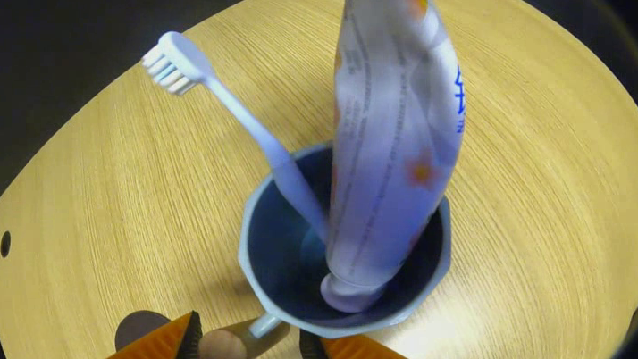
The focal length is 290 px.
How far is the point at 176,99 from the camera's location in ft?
0.872

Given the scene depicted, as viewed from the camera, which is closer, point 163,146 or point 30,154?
point 163,146

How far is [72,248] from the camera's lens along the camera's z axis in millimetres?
218

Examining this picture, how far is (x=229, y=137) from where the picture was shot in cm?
23.6

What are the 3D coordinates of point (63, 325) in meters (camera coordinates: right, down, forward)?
(-0.273, 0.190, 0.182)

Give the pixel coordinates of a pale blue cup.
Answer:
(435,259)

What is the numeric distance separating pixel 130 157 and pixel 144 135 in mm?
31

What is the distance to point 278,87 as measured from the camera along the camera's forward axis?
25.1cm

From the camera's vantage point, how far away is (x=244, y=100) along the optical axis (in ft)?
0.829

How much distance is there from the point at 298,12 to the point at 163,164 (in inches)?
9.94

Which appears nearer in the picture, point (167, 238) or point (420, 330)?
point (420, 330)

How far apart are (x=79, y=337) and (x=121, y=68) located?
39.8 centimetres

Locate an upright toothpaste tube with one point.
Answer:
(392, 107)

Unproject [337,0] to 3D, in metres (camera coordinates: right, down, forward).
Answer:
(0.041, -0.250, 0.291)

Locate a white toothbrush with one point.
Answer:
(240, 116)

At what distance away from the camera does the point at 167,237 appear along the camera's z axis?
209 mm

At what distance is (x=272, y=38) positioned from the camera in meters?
0.278

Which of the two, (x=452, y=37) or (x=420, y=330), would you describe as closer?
(x=420, y=330)

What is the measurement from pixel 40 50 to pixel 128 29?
4.62 inches

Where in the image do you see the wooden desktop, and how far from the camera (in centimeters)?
[97,188], 24.1 centimeters

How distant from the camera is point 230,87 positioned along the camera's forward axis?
261 millimetres
